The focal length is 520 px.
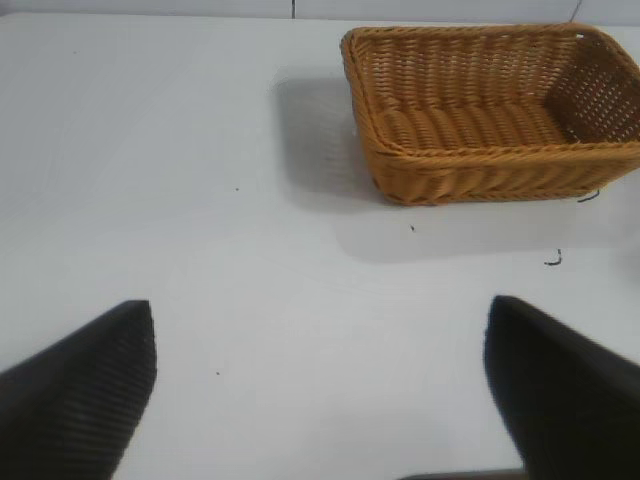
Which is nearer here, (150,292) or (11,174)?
(150,292)

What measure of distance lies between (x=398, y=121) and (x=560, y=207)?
17.8cm

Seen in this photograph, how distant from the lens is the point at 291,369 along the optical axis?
14.75 inches

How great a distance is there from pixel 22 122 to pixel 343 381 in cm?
40.2

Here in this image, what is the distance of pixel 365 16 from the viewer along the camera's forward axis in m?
0.679

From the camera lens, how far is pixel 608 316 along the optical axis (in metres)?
0.423

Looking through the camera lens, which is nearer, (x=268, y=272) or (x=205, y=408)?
(x=205, y=408)

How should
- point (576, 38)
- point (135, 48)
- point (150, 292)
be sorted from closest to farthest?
point (150, 292)
point (576, 38)
point (135, 48)

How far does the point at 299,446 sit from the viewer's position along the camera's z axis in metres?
0.343

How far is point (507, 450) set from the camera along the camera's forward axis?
0.350 meters

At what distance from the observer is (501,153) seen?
0.403 m

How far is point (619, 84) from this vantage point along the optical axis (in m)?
0.490

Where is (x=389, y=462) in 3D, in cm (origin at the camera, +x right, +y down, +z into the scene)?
(4.1, 15.5, 34.1)

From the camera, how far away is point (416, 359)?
15.22 inches

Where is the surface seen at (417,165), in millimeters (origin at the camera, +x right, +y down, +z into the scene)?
(70, -47, 398)

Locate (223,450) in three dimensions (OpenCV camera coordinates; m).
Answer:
(-0.067, 0.146, 0.339)

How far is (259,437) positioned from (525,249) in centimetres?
27.4

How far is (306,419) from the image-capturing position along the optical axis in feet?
1.161

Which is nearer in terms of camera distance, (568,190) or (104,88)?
(568,190)

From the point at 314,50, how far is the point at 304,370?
1.344 ft

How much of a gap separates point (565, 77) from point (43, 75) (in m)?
0.557

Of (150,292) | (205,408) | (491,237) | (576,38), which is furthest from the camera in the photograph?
(576,38)

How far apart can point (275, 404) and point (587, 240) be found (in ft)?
1.026
